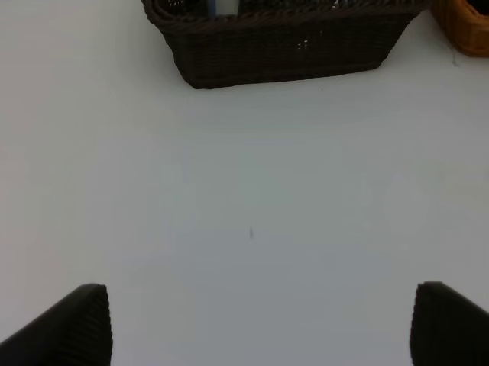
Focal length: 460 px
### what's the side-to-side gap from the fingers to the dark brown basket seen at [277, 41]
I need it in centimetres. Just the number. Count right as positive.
2.9

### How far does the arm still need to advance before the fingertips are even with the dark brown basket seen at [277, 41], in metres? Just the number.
0.400

